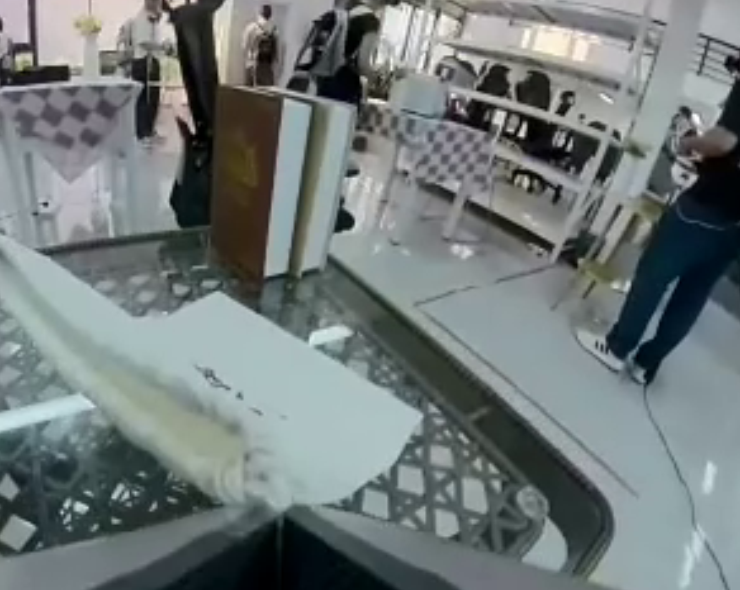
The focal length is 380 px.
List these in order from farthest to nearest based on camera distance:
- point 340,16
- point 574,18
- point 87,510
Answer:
point 574,18, point 340,16, point 87,510

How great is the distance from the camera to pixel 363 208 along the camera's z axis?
119.49 inches

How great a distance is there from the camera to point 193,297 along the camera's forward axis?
42.4cm

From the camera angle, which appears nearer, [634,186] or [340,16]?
[340,16]

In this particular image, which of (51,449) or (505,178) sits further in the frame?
(505,178)

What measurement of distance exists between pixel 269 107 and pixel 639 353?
2.31 metres

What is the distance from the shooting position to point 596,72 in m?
2.65

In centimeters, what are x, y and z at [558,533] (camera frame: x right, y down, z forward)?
(17.0, 19.8, 28.9)

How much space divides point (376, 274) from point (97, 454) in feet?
6.38

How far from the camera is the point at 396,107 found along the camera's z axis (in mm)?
2311

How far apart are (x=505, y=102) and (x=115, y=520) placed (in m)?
3.64

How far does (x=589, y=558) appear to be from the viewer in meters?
0.27

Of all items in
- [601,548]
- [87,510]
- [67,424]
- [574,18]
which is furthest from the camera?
[574,18]

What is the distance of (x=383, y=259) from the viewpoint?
2330mm

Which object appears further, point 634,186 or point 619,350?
point 634,186

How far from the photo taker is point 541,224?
313.3 cm

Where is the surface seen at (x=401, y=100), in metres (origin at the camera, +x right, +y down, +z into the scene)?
(0.227, -1.205, 2.281)

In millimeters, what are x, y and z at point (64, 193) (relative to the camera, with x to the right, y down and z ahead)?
(-2119, -770, 2131)

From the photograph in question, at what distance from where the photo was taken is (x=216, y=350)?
34.4 cm

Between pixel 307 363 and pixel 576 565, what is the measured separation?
29.6cm

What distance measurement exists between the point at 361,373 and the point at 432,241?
7.973 ft

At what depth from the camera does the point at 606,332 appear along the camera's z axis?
7.433ft

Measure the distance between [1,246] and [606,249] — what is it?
11.775 ft
